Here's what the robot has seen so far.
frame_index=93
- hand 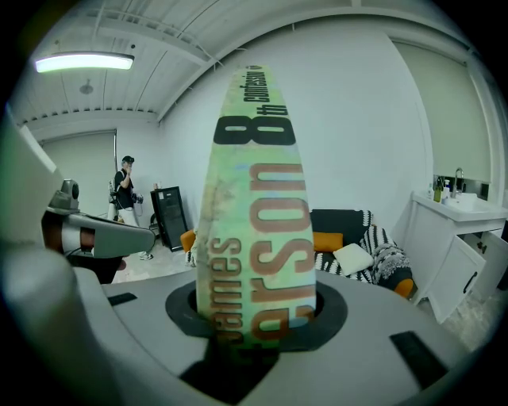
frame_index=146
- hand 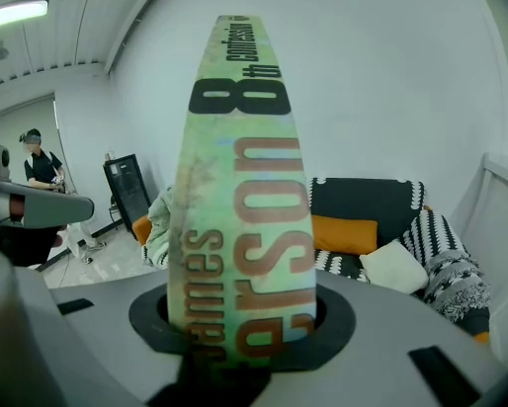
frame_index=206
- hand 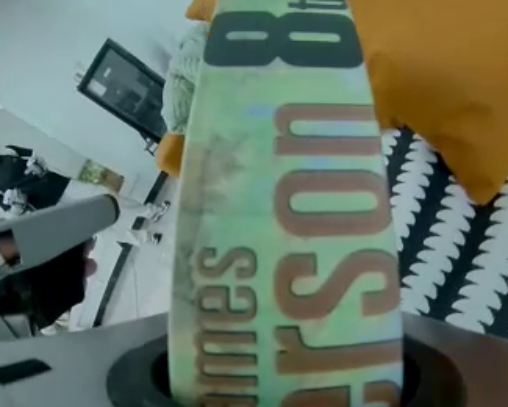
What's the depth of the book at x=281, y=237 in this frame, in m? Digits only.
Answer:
0.06
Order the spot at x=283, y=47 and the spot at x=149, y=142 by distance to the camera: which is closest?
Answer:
spot at x=283, y=47
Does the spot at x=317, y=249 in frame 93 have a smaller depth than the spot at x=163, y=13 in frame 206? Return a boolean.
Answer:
True
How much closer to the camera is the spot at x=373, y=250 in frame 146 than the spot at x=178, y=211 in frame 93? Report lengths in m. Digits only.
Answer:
1.22
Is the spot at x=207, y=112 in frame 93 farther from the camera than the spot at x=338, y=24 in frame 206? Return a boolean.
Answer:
True
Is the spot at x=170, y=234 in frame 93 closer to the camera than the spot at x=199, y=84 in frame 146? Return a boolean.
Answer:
False
